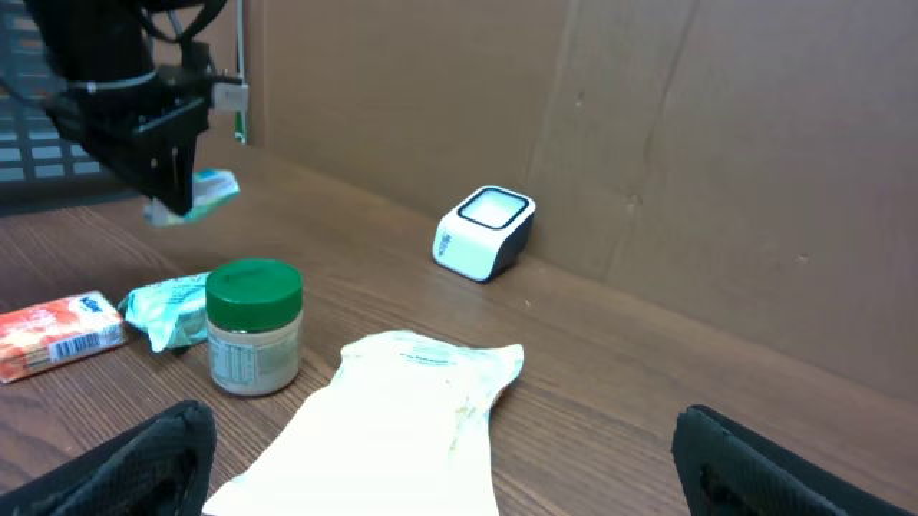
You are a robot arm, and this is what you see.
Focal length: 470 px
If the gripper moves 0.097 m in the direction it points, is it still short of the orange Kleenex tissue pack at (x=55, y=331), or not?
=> yes
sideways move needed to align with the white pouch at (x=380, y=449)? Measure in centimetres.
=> left 4.7 cm
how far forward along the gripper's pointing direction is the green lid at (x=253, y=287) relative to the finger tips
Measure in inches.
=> 8.5 in
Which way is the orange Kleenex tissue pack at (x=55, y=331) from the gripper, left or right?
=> left
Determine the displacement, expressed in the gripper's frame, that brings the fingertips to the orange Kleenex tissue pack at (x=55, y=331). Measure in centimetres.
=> left 29.3 cm, down 11.9 cm and forward 20.9 cm
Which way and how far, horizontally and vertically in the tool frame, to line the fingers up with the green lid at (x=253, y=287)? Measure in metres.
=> left 0.144 m and down 0.085 m
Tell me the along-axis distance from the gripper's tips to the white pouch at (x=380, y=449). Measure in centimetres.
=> 14.2 cm
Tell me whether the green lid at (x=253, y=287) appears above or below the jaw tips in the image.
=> above
